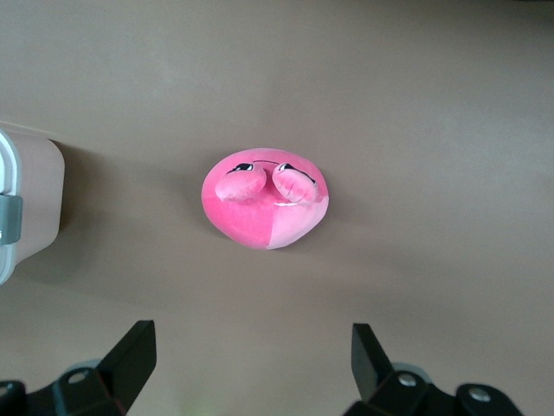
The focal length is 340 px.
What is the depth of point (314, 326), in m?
0.608
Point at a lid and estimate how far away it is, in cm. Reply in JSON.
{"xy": [10, 164], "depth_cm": 42.3}
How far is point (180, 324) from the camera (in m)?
0.615
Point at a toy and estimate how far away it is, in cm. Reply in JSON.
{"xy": [264, 195], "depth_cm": 40.5}
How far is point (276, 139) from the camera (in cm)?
54.7
